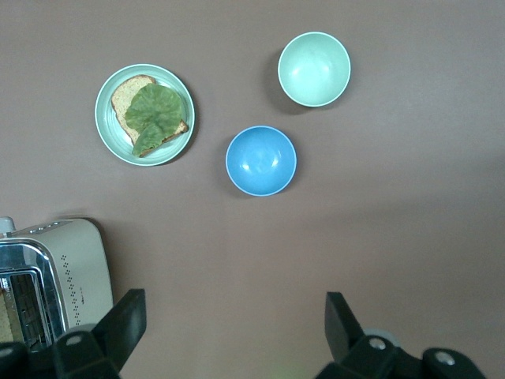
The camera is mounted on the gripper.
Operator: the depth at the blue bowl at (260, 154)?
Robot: Its depth is about 24.7 inches.
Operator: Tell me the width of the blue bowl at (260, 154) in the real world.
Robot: Looks like 5.4 inches.
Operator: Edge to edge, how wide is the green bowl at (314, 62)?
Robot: 5.3 inches wide.
